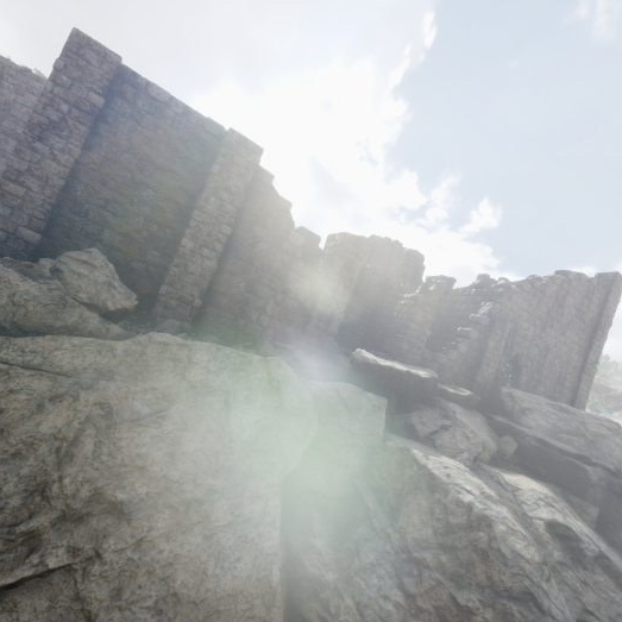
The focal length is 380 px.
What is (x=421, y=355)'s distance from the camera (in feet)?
58.1

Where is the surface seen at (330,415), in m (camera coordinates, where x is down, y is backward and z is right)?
(2.84, -10.17, 0.52)

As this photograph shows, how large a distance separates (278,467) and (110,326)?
5266 mm

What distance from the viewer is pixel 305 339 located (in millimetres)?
14650

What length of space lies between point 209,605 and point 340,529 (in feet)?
11.0

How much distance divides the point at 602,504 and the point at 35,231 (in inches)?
822

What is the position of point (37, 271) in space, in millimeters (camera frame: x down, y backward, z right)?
(-927, -9327, -6565)

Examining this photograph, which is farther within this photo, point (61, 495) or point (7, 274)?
point (7, 274)

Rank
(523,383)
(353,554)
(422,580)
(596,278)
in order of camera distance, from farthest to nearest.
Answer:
1. (596,278)
2. (523,383)
3. (353,554)
4. (422,580)

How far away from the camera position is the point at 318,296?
14907mm

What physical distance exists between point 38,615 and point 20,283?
21.7ft

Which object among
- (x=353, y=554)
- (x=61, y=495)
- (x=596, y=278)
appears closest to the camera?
(x=61, y=495)

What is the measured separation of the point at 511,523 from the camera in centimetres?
807

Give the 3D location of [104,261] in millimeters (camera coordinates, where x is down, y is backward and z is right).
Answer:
(-1279, -10041, -5359)

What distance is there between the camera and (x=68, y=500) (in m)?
6.74

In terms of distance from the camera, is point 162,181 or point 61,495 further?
point 162,181

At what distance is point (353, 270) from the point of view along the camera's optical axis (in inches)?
608

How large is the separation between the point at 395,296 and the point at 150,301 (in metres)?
14.9

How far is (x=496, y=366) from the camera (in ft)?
64.8

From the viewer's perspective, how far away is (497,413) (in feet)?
59.2

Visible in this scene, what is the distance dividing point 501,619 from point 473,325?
49.0ft

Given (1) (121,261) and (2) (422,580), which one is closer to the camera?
(2) (422,580)

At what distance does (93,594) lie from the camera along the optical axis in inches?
246
